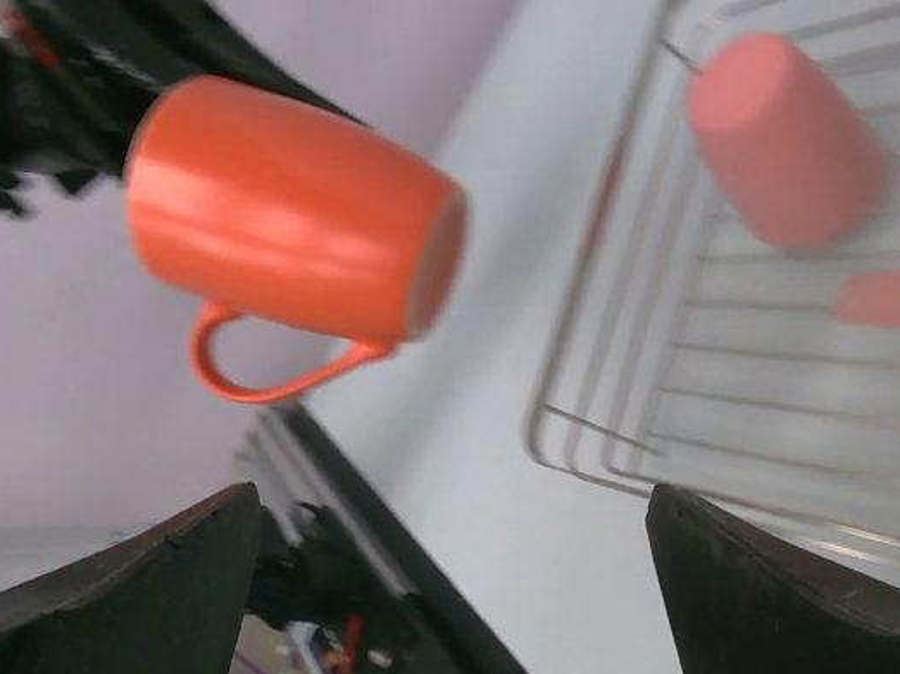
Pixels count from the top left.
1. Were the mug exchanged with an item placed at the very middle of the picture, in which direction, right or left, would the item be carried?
left
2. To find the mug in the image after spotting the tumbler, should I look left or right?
left
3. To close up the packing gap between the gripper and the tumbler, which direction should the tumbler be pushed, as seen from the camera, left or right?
left
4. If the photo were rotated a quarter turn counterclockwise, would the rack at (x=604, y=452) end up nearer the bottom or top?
top
